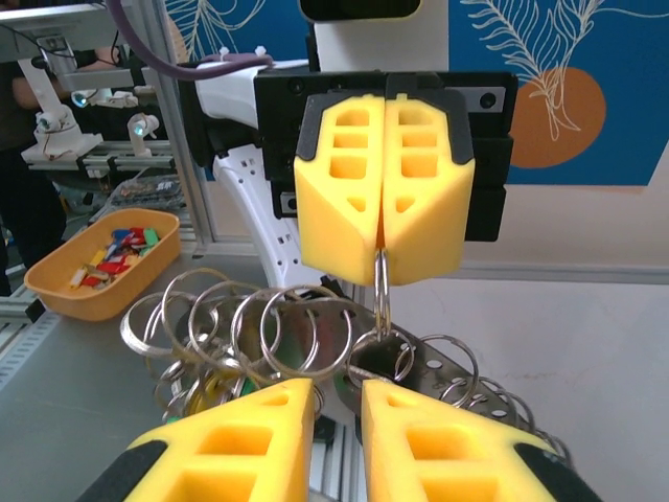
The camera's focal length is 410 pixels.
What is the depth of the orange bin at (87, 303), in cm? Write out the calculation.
True size ~ 25.0 cm
Edge pixels: (49, 309), (176, 217)
Size in the image = sqrt((176 - 49)**2 + (309 - 217)**2) = 157 px
Distance from the camera = focal length * true size / size in the image = 410 * 25.0 / 157 = 65.3 cm
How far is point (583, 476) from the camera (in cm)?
43.8
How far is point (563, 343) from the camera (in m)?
0.585
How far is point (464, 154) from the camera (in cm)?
11.1
